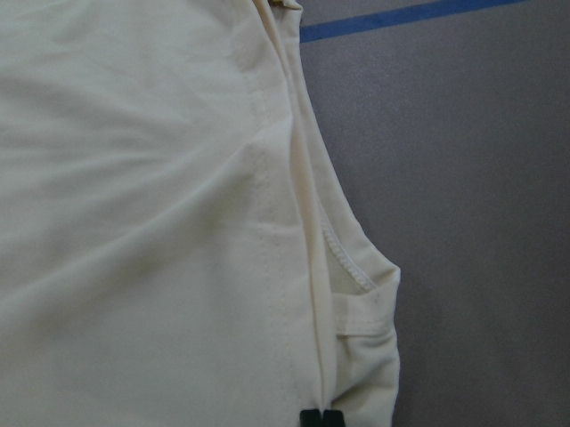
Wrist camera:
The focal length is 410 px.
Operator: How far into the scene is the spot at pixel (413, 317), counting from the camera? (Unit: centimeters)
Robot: 17
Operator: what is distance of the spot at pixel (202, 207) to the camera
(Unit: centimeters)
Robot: 18
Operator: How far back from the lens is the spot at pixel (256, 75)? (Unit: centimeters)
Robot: 21
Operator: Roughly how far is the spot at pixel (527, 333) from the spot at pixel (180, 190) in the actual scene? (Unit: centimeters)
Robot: 16
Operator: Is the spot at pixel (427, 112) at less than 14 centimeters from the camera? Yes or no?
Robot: no
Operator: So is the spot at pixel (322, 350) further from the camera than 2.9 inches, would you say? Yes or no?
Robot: yes
